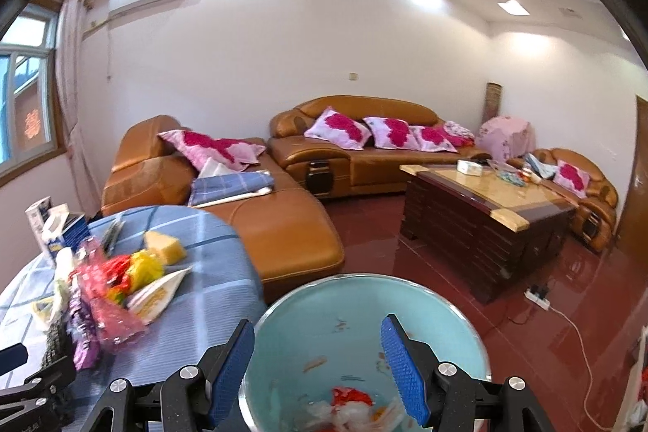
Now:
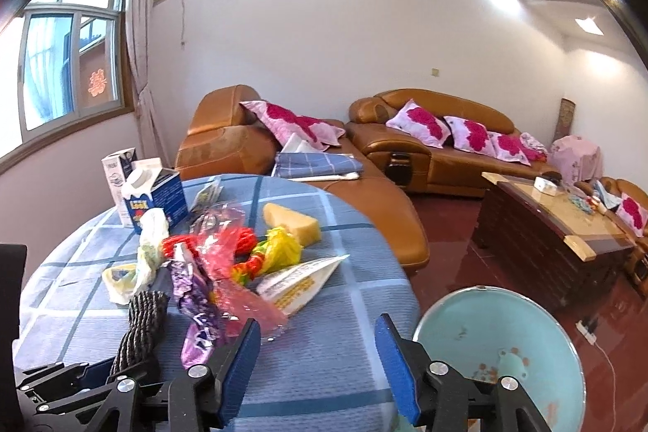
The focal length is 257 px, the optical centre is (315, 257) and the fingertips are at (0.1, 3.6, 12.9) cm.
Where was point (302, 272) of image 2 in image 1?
[156, 285]
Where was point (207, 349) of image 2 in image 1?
[85, 351]
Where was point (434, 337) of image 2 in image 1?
[297, 332]
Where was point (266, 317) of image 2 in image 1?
[125, 325]
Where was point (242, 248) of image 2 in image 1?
[120, 272]
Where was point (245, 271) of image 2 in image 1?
[120, 290]
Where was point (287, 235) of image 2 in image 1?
[149, 256]
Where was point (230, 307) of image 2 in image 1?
[102, 318]
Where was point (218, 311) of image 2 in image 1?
[96, 322]
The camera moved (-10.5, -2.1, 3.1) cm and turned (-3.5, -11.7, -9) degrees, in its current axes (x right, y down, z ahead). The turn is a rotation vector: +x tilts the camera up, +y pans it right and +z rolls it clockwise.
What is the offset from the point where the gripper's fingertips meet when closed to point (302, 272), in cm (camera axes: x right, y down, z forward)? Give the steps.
Match in image 1: (156, 285)
Lens distortion: too large to triangulate
Depth ≈ 22.5 cm
Right of the camera = (x − centre x) × depth ÷ focal length = (302 − 315) × 22.5 ÷ 257 = -1.1 cm
Down from the camera = (y − centre y) × depth ÷ focal length = (272 − 257) × 22.5 ÷ 257 = 1.3 cm
From the fingertips = (right, down, depth) − fingertips = (-1.1, 1.3, 22.5) − (0.1, 3.6, 12.9) = (-1.2, -2.3, 9.6) cm
Between the fingers? no
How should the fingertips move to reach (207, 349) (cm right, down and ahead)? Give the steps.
Match in image 1: (85, 351)
Lens distortion: too large to triangulate
Depth ≈ 16.7 cm
Right of the camera ≈ -7.9 cm
Down from the camera ≈ 6.7 cm
From the fingertips = (right, down, depth) − fingertips = (-7.9, 6.7, 16.7) − (0.1, 3.6, 12.9) = (-8.0, 3.1, 3.8) cm
Between the fingers? no
